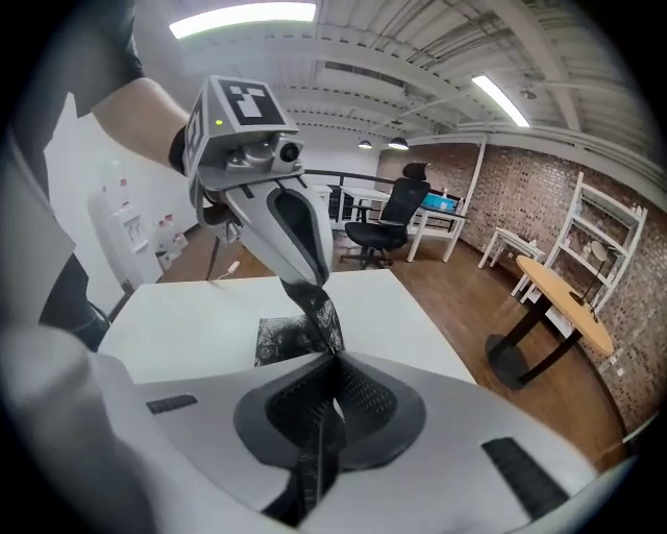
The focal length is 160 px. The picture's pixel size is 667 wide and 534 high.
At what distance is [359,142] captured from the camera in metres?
4.84

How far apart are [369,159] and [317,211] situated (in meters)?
6.71

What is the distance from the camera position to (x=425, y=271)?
1.91 meters

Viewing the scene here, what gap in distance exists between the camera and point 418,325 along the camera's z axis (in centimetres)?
24.5

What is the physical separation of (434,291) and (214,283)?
6.189 ft

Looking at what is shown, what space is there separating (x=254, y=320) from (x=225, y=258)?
1.98 meters

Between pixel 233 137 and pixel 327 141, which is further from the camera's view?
pixel 327 141

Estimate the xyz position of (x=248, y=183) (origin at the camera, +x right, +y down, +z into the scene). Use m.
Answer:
(-0.067, -0.067, 0.104)

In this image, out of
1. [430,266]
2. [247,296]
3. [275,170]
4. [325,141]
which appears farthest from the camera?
[325,141]

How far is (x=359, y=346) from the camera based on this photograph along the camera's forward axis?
20.9cm

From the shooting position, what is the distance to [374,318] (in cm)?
25.5

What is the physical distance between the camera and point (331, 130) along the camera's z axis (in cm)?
452.2

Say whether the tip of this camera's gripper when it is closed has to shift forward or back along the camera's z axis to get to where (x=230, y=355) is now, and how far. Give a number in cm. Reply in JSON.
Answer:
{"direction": "forward", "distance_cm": 6.7}

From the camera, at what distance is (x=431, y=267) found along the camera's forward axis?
2.01m

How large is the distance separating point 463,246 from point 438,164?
2.40 metres

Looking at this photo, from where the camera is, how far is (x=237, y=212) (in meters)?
0.10

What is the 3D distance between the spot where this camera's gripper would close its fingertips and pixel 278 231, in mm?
88

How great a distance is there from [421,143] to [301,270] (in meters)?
5.85

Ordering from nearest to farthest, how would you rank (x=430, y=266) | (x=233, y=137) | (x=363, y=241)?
(x=233, y=137)
(x=363, y=241)
(x=430, y=266)

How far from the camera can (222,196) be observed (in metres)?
0.09

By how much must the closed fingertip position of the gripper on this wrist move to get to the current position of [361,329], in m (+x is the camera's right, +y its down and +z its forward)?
(0.047, 0.041, 0.128)

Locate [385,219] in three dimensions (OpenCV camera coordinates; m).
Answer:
(0.538, -0.534, 1.621)

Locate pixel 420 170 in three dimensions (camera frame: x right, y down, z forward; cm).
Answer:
(77.5, -89.7, 119.5)

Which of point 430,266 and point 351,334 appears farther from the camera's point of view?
point 430,266

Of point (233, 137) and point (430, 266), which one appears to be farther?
point (430, 266)

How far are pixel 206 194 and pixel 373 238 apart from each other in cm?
134.0

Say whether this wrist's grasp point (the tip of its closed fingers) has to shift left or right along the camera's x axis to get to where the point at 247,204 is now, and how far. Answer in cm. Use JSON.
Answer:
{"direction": "left", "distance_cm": 5.7}
